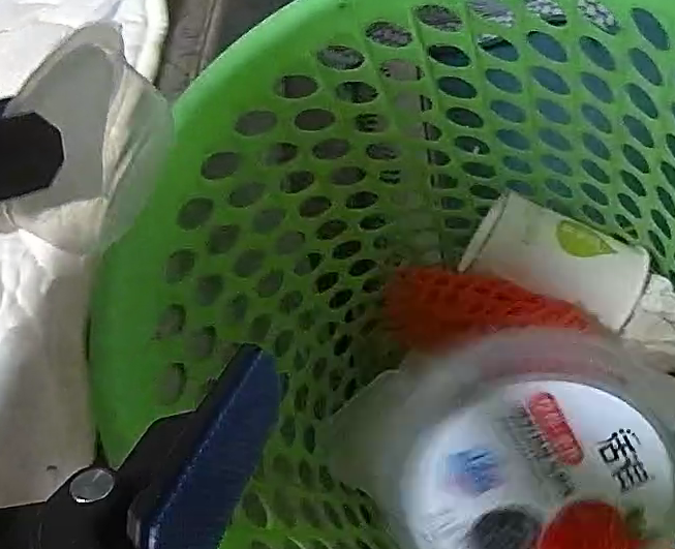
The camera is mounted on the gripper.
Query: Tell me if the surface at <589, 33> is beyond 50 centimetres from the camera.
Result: No
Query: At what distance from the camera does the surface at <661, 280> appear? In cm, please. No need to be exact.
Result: 30 centimetres
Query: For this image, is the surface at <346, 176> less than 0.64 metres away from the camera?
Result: Yes
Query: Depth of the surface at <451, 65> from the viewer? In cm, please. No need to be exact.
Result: 27 centimetres
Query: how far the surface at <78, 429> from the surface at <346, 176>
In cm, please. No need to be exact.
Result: 18 centimetres
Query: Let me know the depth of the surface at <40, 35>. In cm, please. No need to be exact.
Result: 37 centimetres
